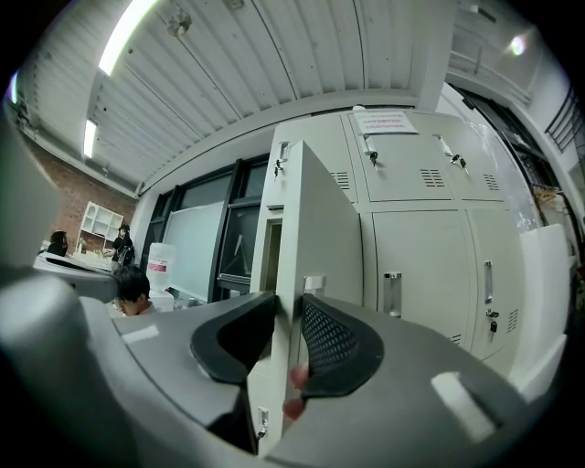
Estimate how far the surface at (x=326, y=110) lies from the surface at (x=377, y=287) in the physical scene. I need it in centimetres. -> about 158.5 cm
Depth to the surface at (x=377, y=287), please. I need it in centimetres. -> about 26.7 cm
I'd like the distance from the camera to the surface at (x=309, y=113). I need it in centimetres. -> about 115.4 cm
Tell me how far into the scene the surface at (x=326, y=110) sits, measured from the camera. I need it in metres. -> about 1.101 m
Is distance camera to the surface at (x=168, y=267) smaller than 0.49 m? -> nope
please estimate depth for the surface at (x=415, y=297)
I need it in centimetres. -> about 23.0 cm
